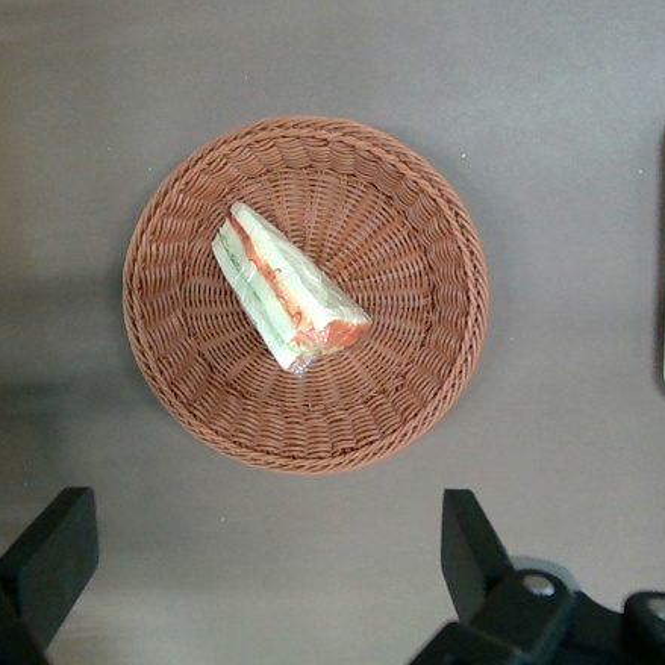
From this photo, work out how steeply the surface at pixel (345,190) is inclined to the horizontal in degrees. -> 9°.
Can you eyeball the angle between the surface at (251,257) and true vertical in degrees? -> 41°.
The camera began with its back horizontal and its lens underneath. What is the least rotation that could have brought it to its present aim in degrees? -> 15°.
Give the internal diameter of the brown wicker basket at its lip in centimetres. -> 27.3 cm.
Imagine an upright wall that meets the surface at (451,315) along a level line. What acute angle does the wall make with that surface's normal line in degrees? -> 63°.
